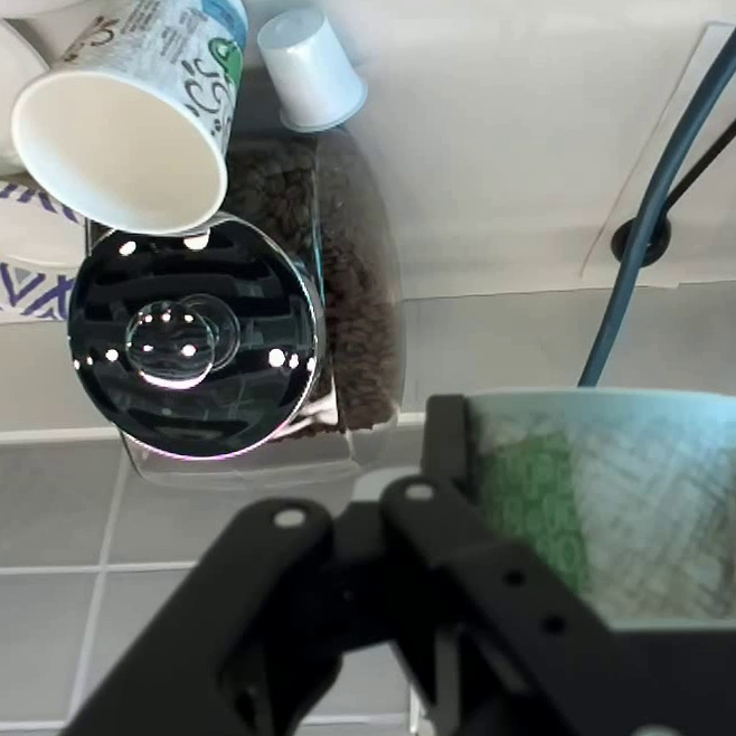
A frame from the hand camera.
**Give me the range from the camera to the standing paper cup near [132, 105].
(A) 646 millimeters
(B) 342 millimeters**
(B) 342 millimeters

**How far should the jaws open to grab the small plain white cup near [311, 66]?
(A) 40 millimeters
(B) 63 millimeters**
(A) 40 millimeters

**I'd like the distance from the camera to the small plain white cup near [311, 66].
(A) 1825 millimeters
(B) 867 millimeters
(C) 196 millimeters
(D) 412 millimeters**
(D) 412 millimeters

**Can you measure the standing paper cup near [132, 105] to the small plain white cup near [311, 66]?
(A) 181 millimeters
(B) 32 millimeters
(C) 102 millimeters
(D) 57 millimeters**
(C) 102 millimeters

